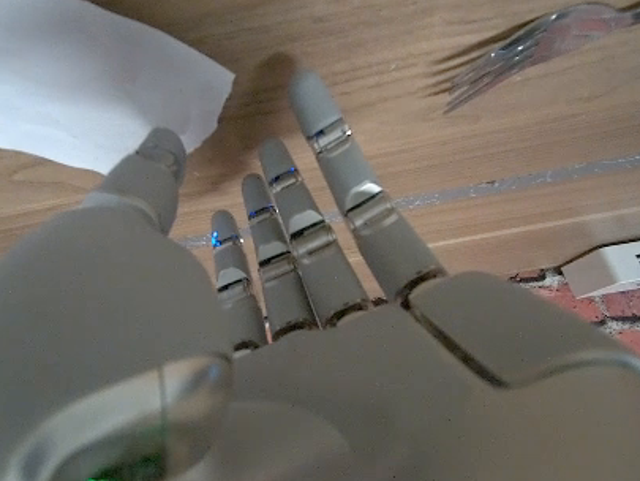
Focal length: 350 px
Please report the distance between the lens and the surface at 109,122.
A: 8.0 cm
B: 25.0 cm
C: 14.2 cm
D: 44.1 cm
C: 14.2 cm
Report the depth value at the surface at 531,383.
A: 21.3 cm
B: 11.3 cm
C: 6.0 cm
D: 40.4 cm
C: 6.0 cm
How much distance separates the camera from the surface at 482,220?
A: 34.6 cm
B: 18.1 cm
A: 34.6 cm
